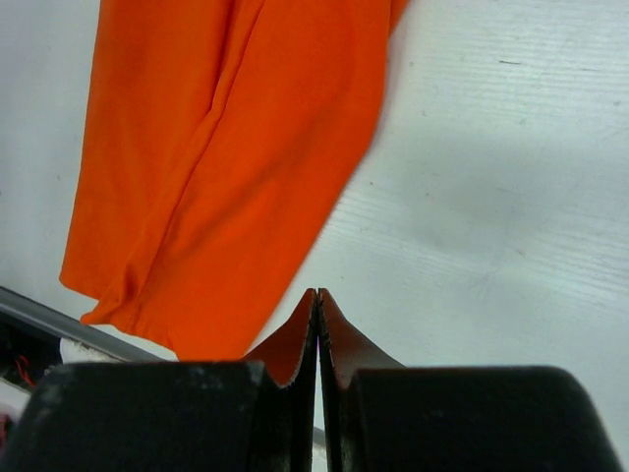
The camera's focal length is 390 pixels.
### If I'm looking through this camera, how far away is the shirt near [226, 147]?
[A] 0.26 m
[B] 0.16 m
[A] 0.26 m

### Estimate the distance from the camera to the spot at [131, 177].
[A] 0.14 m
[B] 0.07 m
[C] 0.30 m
[C] 0.30 m

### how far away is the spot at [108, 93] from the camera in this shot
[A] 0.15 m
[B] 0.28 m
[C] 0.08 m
[B] 0.28 m

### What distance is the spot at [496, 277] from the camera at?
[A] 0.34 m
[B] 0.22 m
[B] 0.22 m

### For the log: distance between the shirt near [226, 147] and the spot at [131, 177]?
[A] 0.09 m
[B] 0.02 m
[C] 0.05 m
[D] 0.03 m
[A] 0.09 m

